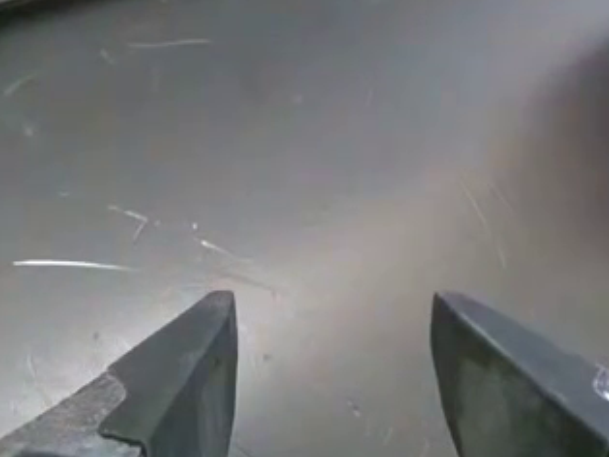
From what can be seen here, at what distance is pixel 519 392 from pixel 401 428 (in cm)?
19.1

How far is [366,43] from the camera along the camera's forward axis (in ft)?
1.083

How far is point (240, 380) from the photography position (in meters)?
0.247

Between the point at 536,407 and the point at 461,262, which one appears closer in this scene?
the point at 536,407

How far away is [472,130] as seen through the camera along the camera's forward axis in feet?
1.067

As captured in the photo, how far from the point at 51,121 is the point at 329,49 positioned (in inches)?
5.61

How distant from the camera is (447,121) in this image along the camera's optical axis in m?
0.323

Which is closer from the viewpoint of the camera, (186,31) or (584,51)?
(186,31)

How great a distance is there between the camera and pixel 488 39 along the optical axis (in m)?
0.354

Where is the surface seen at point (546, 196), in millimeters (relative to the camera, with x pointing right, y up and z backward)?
(122, 16, -321)

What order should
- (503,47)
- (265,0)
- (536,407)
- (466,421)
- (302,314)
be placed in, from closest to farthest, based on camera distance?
1. (536,407)
2. (466,421)
3. (302,314)
4. (265,0)
5. (503,47)

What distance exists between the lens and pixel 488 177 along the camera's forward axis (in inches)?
12.44

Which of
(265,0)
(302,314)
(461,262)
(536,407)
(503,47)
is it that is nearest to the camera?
(536,407)

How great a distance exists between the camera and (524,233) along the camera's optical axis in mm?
308

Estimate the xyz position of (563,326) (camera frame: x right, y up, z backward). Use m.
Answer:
(0.119, -0.045, -0.294)

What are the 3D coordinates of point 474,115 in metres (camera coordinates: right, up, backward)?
(0.088, 0.059, -0.330)

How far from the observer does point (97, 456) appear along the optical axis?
5.5 centimetres

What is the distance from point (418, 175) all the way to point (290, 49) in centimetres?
9.0

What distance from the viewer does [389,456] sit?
0.251 metres

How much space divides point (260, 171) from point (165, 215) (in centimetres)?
4.8

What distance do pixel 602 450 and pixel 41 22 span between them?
11.62 inches

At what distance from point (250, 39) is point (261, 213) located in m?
0.095
